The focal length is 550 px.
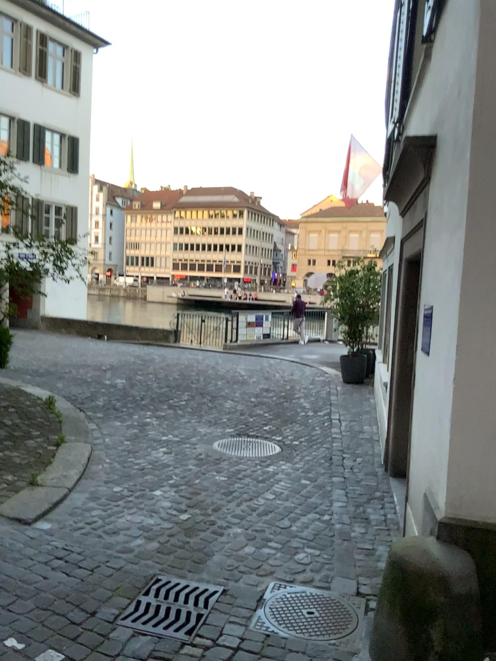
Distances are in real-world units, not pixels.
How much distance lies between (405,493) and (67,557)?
6.92ft

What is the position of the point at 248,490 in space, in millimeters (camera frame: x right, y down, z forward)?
(8, 1331, 4367)

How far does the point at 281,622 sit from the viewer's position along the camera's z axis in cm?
263

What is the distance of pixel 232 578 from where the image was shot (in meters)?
3.04

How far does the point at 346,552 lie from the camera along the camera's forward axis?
3434 mm

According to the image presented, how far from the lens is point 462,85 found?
2406mm

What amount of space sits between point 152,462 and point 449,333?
3.15m

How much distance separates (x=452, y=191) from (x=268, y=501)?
2.70 m

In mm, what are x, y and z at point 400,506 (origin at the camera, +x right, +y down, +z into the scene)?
(1167, 1391, 4176)

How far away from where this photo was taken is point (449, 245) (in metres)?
2.53

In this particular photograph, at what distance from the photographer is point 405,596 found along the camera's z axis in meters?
2.25

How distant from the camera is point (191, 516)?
12.4ft

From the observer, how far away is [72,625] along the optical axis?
8.03 feet

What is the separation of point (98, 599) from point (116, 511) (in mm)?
1067

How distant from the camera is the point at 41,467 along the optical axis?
4.34 m

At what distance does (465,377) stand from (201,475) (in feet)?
9.32

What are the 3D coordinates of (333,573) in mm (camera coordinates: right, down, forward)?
(496, 1439, 3160)
